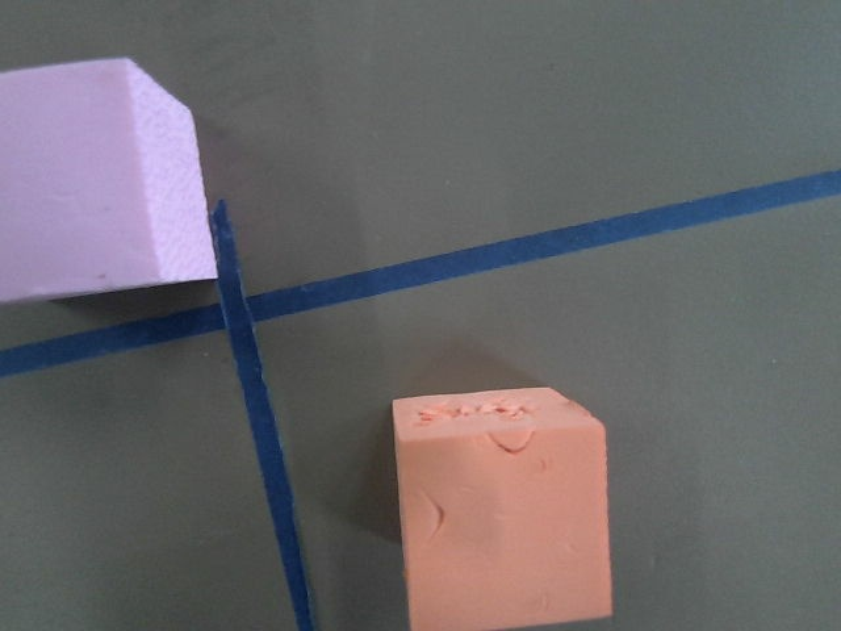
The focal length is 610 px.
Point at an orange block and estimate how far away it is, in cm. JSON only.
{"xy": [506, 519], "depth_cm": 17.8}
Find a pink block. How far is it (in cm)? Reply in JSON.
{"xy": [86, 183], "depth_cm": 16.2}
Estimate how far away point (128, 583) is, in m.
0.230
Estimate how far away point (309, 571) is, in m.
0.236
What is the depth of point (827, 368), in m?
0.246
